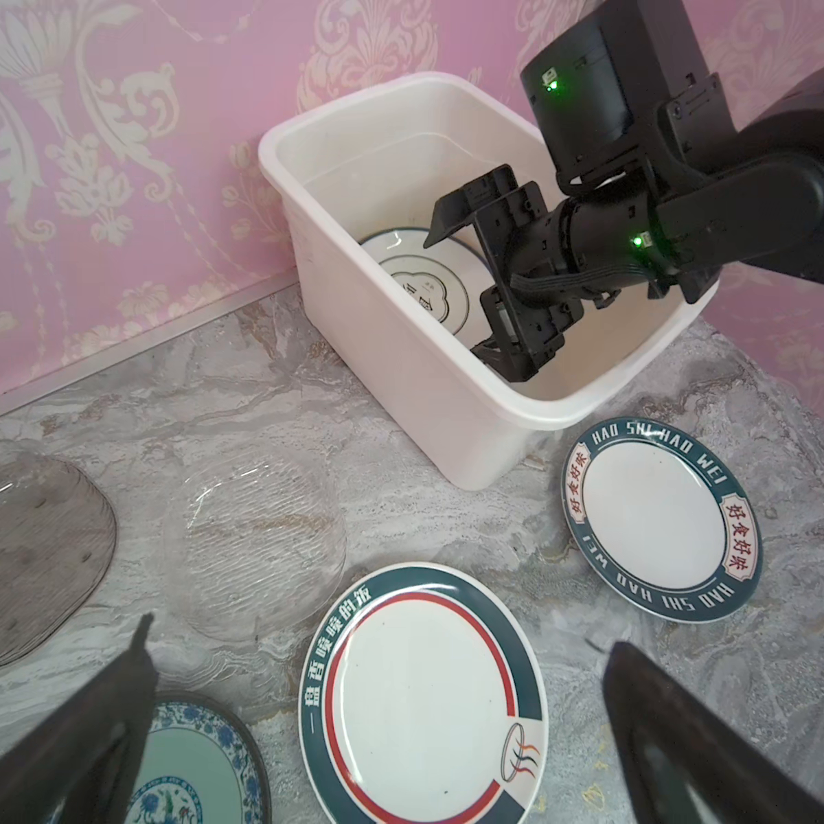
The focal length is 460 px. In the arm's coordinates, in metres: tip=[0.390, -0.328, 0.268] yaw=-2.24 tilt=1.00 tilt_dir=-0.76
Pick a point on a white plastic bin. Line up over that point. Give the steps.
White plastic bin: pixel (359, 164)
Going straight down, the gripper lands at: (326, 685)
Error right in the image ≈ 0.010 m
Error up in the image ≈ 0.400 m
Image right, in the arm's axes = (cos(yaw), sin(yaw)) = (cos(-2.24), sin(-2.24)) = (-0.620, -0.784)
Image up, in the arm's axes = (-sin(yaw), cos(yaw)) = (0.784, -0.620)
Move = error right · image right + error up · image up = 0.010 · (-0.620, -0.784) + 0.400 · (0.784, -0.620) = (0.307, -0.256) m
Target = tip + move = (0.390, -0.328) + (0.307, -0.256) = (0.697, -0.584) m
Length of the move = √(0.307² + (-0.256)²) = 0.400 m
Lined up to begin with (within 0.02 m)? 0.400 ≥ 0.02, so no
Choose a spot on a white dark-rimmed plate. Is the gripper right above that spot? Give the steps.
White dark-rimmed plate: pixel (441, 272)
Going straight down, the gripper lands at: (326, 685)
Error right in the image ≈ 0.103 m
Error up in the image ≈ 0.348 m
Image right, in the arm's axes = (cos(yaw), sin(yaw)) = (cos(-2.24), sin(-2.24)) = (-0.620, -0.784)
Image up, in the arm's axes = (-sin(yaw), cos(yaw)) = (0.784, -0.620)
Move = error right · image right + error up · image up = 0.103 · (-0.620, -0.784) + 0.348 · (0.784, -0.620) = (0.209, -0.297) m
Target = tip + move = (0.390, -0.328) + (0.209, -0.297) = (0.599, -0.625) m
Length of the move = √(0.209² + (-0.297)²) = 0.363 m
Lined up (within 0.02 m)? 0.363 ≥ 0.02, so no
